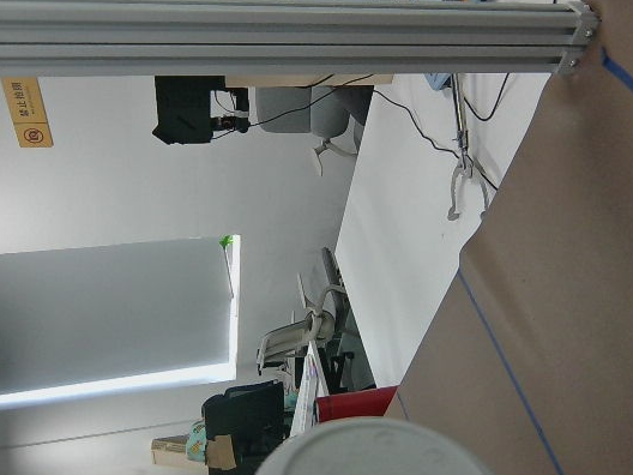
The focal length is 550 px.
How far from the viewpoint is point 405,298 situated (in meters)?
1.338

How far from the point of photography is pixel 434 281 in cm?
118.3

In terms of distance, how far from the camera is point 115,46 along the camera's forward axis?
44.9 centimetres

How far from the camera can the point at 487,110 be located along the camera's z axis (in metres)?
0.939

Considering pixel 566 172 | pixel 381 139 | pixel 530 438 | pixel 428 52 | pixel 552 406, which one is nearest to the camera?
pixel 428 52

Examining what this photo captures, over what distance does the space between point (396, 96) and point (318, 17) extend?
854mm

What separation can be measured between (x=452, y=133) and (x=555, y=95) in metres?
0.442

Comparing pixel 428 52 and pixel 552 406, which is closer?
pixel 428 52

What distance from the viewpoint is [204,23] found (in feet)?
1.498

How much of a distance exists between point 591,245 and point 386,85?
85.0 centimetres

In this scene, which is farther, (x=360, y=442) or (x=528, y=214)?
(x=528, y=214)

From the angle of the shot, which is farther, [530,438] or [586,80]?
[530,438]

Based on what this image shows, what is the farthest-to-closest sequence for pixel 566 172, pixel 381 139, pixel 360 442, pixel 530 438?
pixel 381 139 > pixel 530 438 > pixel 566 172 > pixel 360 442

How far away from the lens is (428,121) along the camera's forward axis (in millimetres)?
1151

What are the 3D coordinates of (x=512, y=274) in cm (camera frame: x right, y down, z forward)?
(25.6, 4.8, 73.2)

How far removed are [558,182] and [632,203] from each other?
107 millimetres

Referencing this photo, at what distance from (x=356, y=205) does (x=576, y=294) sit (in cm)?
104.4

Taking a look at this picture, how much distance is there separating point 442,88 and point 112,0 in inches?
29.33

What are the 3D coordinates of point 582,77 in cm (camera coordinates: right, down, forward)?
(27.5, -16.6, 57.6)

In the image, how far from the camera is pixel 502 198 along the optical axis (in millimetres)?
737

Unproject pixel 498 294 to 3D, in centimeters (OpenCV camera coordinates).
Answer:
(24.9, 7.8, 76.8)

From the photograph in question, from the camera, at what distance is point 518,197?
0.702 meters

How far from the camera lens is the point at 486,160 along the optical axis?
0.957 metres
